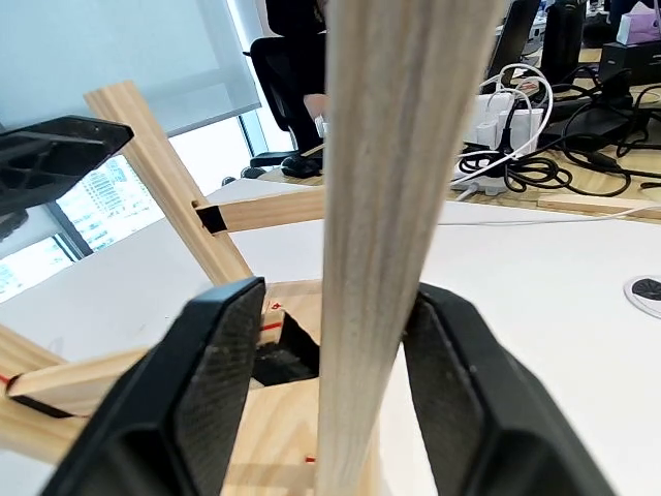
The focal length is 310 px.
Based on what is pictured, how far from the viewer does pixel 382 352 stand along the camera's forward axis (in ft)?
0.271

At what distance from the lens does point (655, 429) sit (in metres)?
0.189

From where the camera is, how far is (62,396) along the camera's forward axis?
135 millimetres

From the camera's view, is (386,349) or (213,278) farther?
(213,278)

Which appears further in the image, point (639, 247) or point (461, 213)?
point (461, 213)

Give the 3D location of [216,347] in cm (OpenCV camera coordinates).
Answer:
(-2.4, 1.7, 6.5)

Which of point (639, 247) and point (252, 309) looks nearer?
point (252, 309)

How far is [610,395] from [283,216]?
0.263m

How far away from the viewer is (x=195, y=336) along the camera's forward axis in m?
0.065

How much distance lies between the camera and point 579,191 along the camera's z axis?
41.7cm

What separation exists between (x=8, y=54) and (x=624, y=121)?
1.768 meters

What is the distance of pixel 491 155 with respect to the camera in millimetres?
462

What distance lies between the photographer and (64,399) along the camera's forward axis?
0.448 feet

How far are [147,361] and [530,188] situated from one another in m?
0.529

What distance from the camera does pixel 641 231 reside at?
1.077 feet

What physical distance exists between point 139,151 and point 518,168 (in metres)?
0.466

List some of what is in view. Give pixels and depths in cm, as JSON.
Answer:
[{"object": "tilted leg", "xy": [382, 207], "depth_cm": 5.7}]

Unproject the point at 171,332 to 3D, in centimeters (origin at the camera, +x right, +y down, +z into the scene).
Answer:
(-3.4, 1.4, 6.8)
